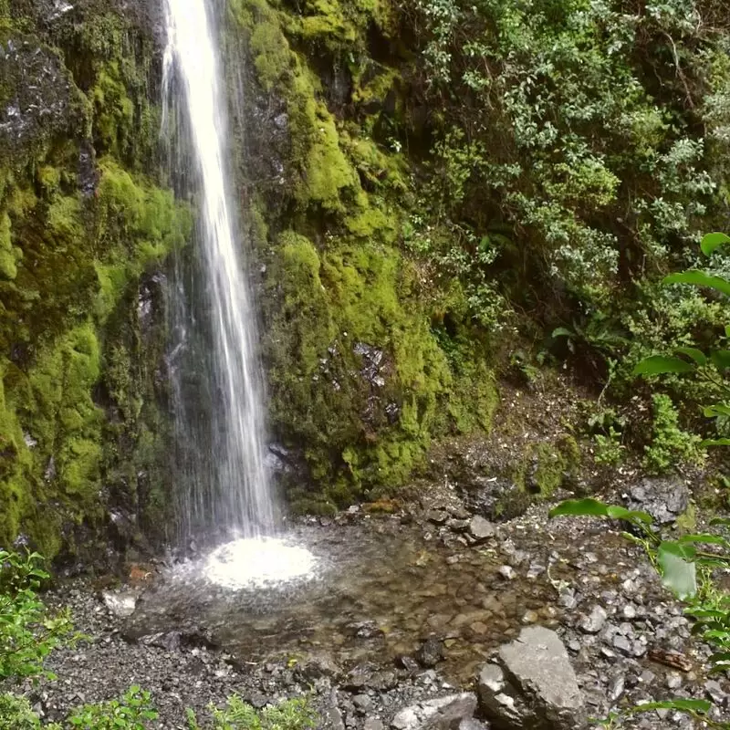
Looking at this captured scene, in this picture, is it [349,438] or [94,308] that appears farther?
[349,438]

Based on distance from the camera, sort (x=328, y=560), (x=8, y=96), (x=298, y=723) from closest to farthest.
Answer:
(x=298, y=723) < (x=8, y=96) < (x=328, y=560)

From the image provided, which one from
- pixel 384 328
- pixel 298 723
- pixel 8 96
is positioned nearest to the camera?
pixel 298 723

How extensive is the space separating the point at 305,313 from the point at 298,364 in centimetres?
50

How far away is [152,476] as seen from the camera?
5.80 meters

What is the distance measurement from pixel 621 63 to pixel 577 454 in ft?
14.6

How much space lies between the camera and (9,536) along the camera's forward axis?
4.85 meters

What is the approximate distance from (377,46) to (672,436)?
515cm

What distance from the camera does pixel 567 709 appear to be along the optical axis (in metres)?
3.70

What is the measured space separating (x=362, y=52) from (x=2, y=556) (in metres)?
6.39

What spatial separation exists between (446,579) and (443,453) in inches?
65.7

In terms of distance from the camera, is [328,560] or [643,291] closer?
[328,560]

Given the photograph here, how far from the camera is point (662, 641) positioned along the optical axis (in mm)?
4758

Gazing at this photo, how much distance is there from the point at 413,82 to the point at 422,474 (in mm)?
4266

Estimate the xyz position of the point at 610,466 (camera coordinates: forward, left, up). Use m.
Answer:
(6.96, -2.52, -1.04)

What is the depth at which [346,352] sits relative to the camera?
22.2ft

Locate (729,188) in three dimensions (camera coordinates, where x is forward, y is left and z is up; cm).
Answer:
(778, -417, 202)

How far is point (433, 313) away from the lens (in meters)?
7.29

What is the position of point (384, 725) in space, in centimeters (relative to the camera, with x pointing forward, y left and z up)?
(391, -11, -207)

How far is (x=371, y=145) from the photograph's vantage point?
23.9ft

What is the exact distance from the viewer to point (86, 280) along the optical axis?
17.4ft

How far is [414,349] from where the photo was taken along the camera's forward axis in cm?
708

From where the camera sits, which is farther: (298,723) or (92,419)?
(92,419)
